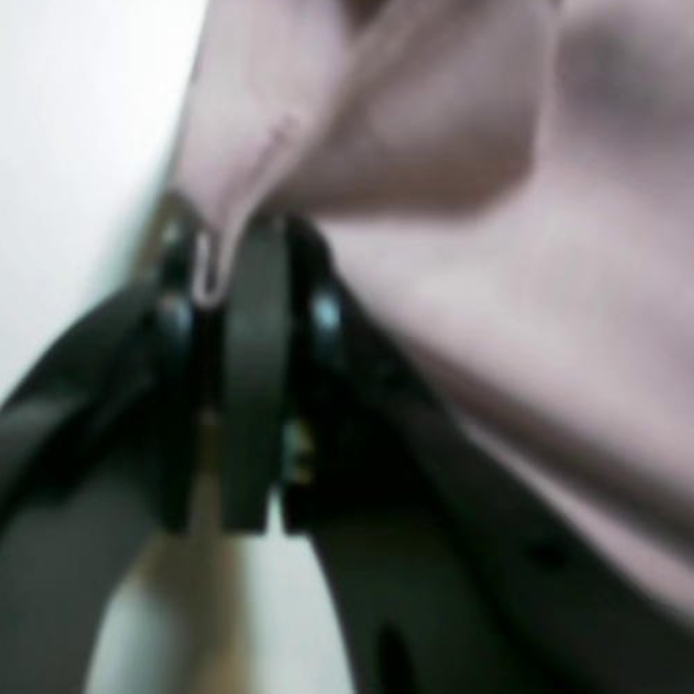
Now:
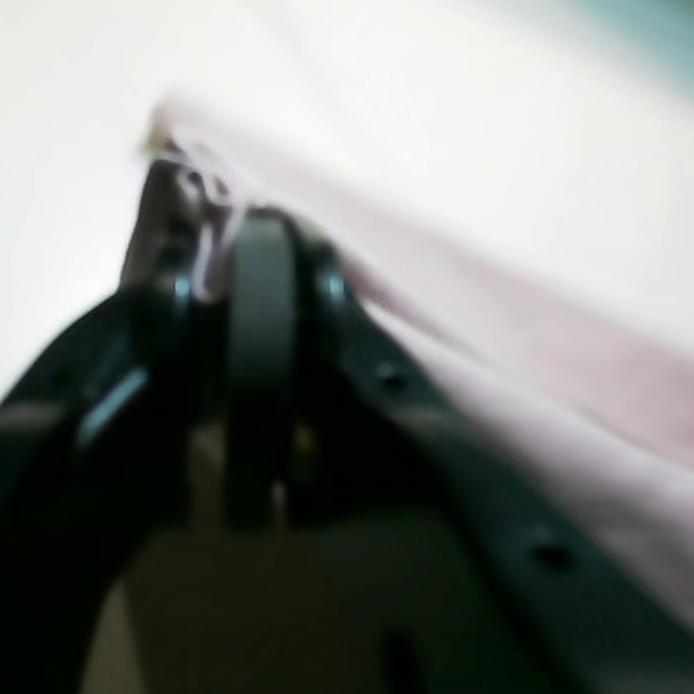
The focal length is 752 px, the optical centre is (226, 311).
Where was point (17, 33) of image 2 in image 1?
out of view
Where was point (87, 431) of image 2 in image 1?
on the gripper
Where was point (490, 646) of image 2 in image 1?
on the gripper
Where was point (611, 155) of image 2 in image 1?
out of view
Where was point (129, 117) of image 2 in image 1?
out of view
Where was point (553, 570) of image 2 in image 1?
on the gripper
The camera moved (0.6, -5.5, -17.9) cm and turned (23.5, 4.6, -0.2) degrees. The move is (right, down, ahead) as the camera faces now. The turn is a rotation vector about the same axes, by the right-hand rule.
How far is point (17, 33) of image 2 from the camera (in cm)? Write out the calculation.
Same point in image 1: out of view, so can't triangulate
Estimated depth ≈ 42.0 cm
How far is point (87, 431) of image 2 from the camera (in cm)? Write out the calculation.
Same point in image 1: it moves with the camera, so can't triangulate
Estimated depth ≈ 8.0 cm
